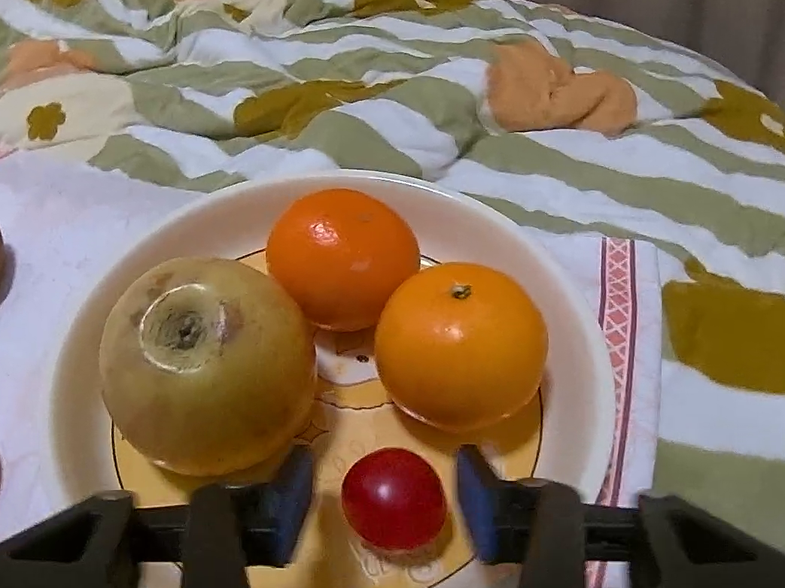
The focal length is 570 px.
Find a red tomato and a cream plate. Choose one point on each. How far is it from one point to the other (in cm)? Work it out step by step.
Red tomato: at (395, 506), depth ≈ 15.7 cm
Cream plate: at (558, 438), depth ≈ 18.2 cm
Offset in the image plane ≈ 5.8 cm
Depth offset = 18.2 − 15.7 = 2.5 cm
Distance = √(offset in the image plane² + depth offset²) = √(5.8² + 2.5²) = 6.3 cm
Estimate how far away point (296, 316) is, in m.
0.17
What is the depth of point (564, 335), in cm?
19.9
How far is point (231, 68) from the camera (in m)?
0.73
